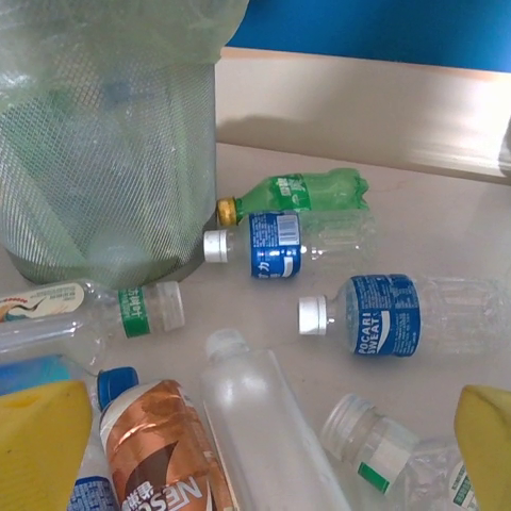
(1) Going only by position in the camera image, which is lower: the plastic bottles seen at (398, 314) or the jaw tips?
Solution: The jaw tips.
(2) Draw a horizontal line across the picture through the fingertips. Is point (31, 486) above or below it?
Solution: Below.
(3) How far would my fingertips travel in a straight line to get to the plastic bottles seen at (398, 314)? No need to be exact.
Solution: Around 0.23m.
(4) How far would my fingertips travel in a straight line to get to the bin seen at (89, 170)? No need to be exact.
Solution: Around 0.25m.
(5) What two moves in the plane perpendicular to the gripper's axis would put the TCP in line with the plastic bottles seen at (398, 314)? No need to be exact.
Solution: Right by 0.09m and down by 0.10m.
